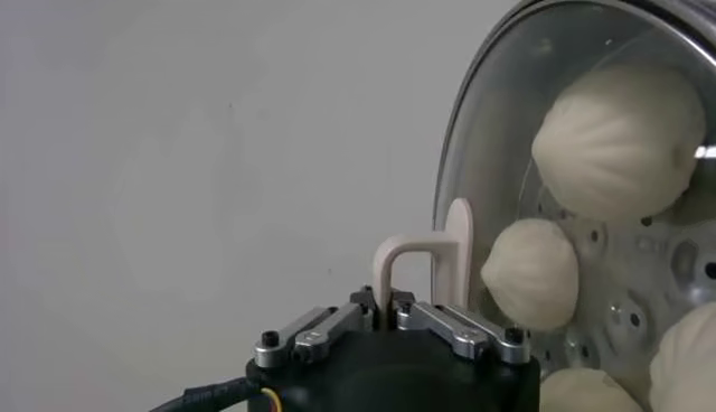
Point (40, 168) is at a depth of 50 centimetres.
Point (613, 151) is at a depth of 17 centimetres.
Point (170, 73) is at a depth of 48 centimetres.
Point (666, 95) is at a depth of 16 centimetres.
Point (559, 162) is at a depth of 18 centimetres.
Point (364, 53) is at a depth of 49 centimetres.
